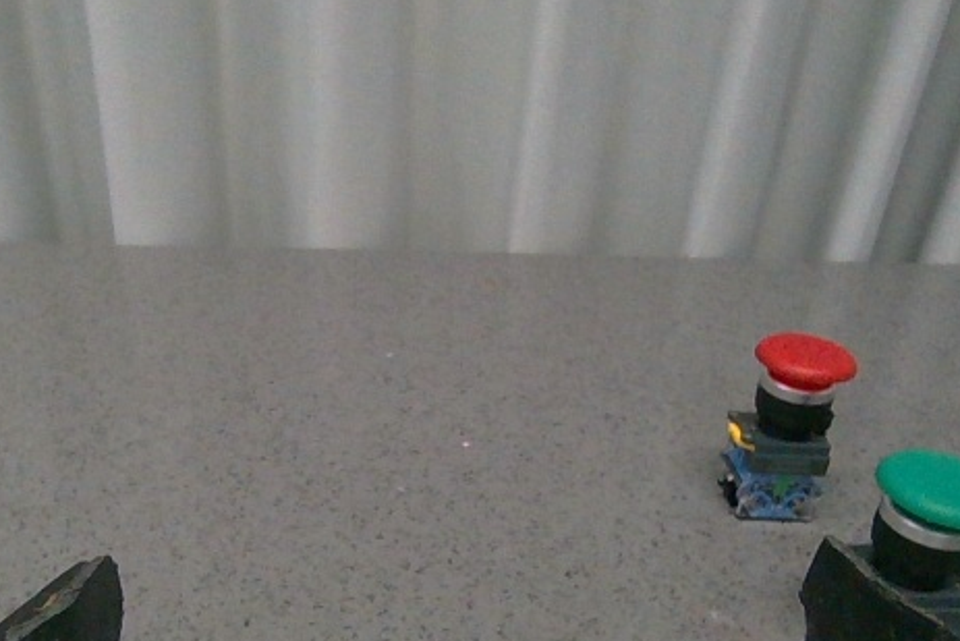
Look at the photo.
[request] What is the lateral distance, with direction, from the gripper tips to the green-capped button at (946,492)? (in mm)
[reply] The lateral shift required before the jaws line up with the green-capped button at (946,492) is 165 millimeters right.
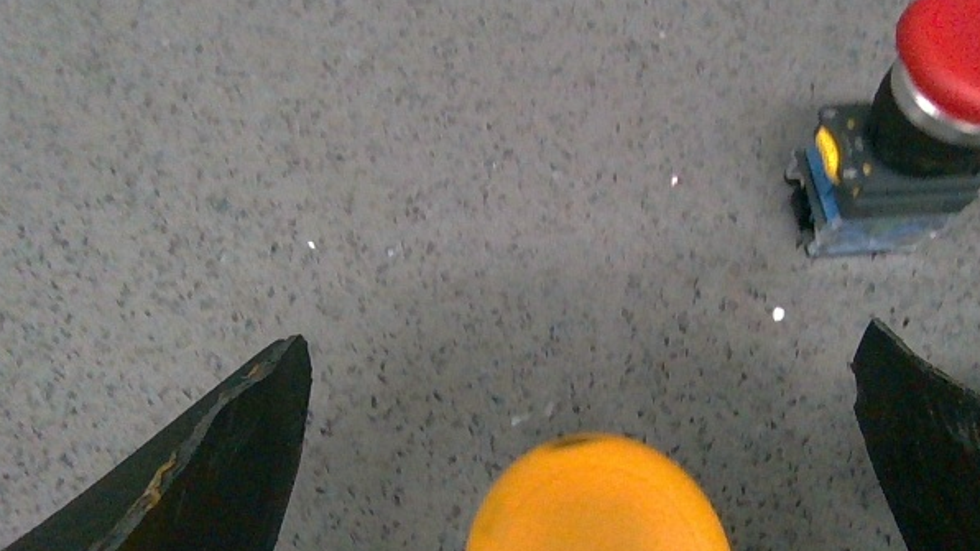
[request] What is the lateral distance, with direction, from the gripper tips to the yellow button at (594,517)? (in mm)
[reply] The lateral shift required before the jaws line up with the yellow button at (594,517) is 2 millimeters right.
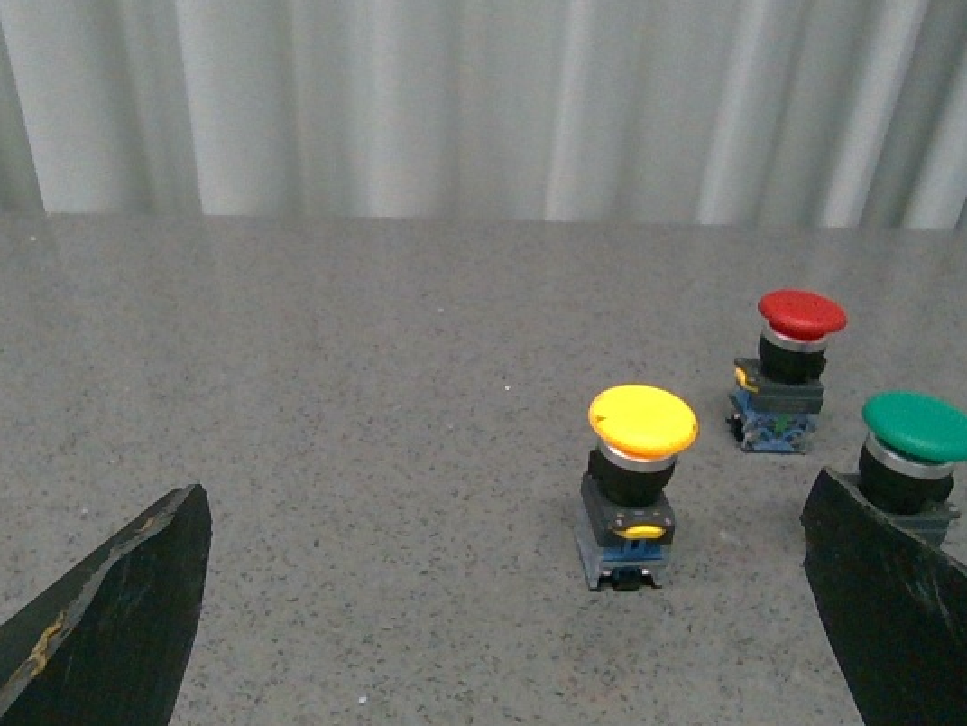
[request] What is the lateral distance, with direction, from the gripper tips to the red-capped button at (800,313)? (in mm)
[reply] The lateral shift required before the jaws line up with the red-capped button at (800,313) is 161 millimeters right.
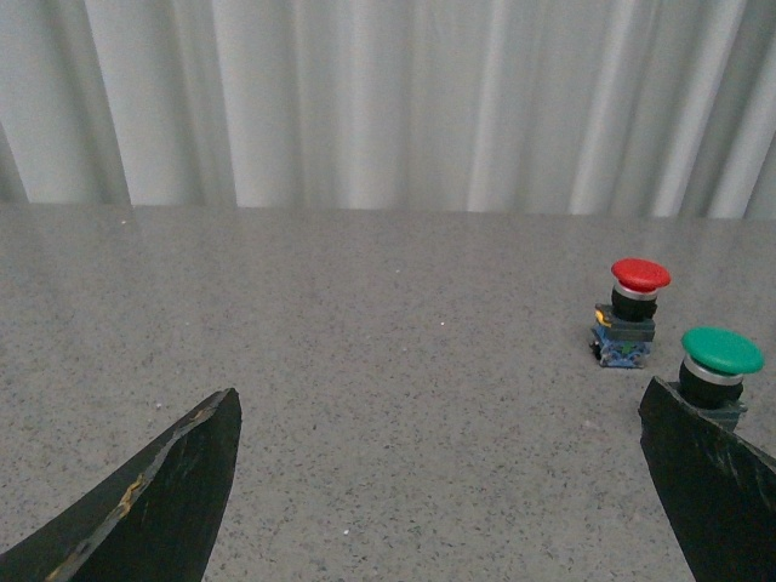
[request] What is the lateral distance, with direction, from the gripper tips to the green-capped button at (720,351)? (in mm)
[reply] The lateral shift required before the jaws line up with the green-capped button at (720,351) is 165 millimeters right.
